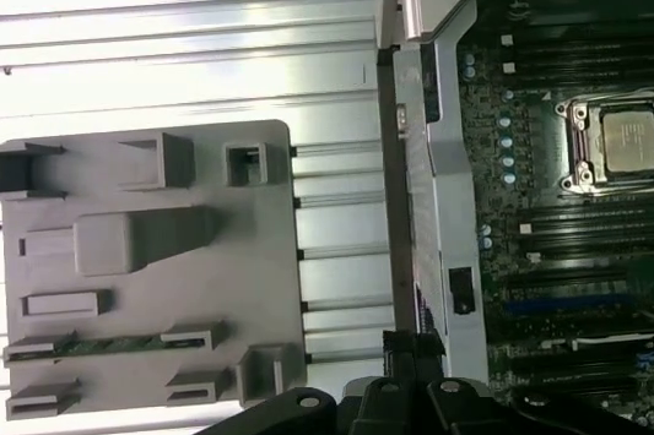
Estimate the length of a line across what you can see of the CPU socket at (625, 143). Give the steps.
Physical size ~ 7.3 cm
Edges: (621, 94), (629, 191)
Size in pixels = sqrt((629 - 621)**2 + (191 - 94)**2) = 97 px
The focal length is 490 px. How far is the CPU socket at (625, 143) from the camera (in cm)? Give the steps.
Distance = focal length * physical size / size in pixels = 490 * 7.3 / 97 = 36.9 cm
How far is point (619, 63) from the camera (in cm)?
36.1
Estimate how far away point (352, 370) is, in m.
0.369
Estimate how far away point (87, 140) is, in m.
0.365
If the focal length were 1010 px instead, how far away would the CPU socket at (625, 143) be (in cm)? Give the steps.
Distance = focal length * physical size / size in pixels = 1010 * 7.3 / 97 = 76.0 cm
